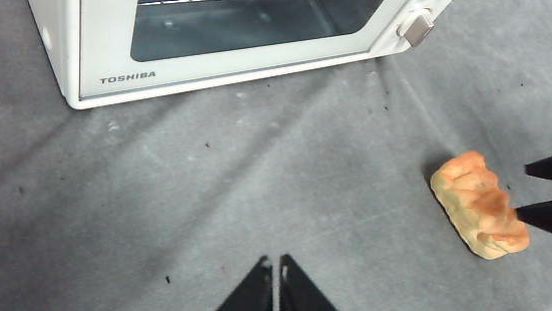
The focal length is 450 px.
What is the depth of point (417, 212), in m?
0.452
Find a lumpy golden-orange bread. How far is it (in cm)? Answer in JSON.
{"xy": [466, 189], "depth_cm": 44.1}
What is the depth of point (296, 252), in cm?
38.2
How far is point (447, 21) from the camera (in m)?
0.637
